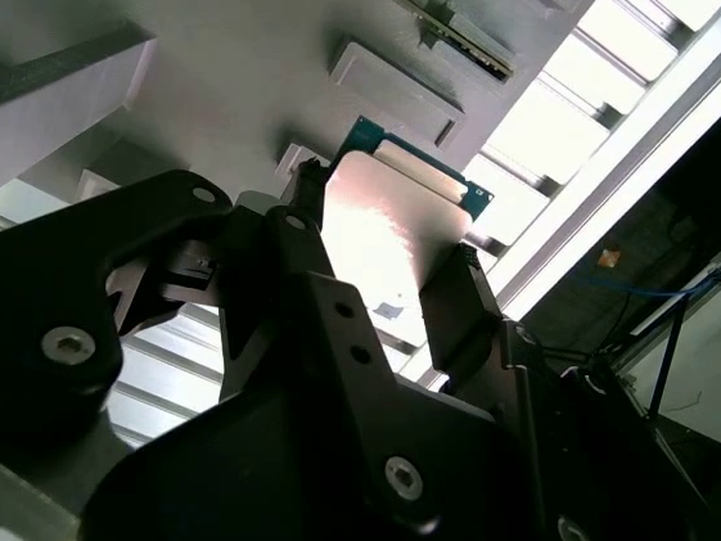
sensor-to-point at (273, 219) distance:
4.4 inches
spatial distance the point at (40, 194) to the point at (679, 61):
11.7 inches
farther from viewpoint the point at (284, 39) vs the point at (63, 225):
the point at (284, 39)
the point at (386, 264) z distance from camera:
6.1 inches
the point at (679, 61) range from camera:
8.6 inches
the point at (303, 201) distance to camera:
5.1 inches
sensor-to-point at (40, 194) distance:
9.4 inches
